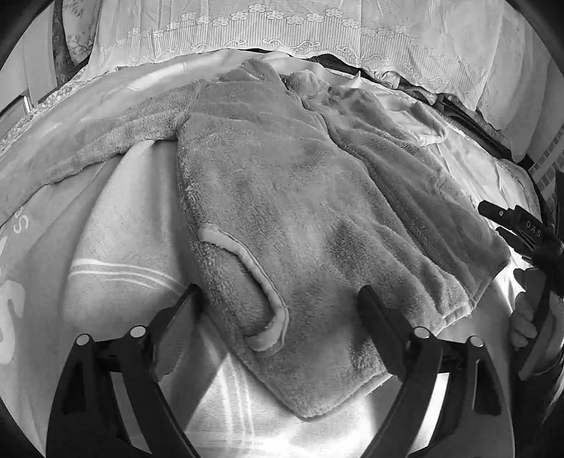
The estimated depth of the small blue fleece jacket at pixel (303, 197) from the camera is 14.3 cm.
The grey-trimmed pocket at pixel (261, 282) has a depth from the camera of 9.8 cm.
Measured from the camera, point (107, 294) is 9.1 cm away.
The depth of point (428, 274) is 11.3 cm.
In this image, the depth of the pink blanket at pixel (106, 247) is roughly 10.4 cm.
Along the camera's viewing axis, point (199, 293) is 9.8 cm out.
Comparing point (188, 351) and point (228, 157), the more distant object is point (228, 157).
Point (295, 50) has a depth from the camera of 49.6 cm.
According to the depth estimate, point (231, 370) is 8.1 cm from the camera.
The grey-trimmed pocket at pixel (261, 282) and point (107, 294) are 9.1 cm apart.
